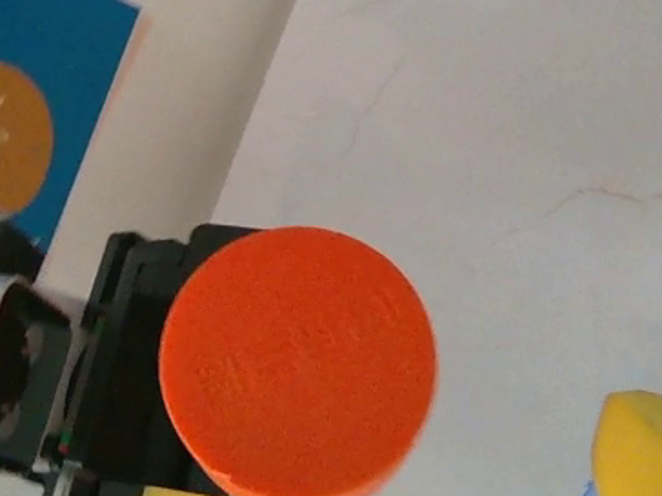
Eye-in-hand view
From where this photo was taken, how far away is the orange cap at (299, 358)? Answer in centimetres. about 12.7 centimetres
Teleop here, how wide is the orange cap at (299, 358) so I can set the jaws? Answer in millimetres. about 50 millimetres
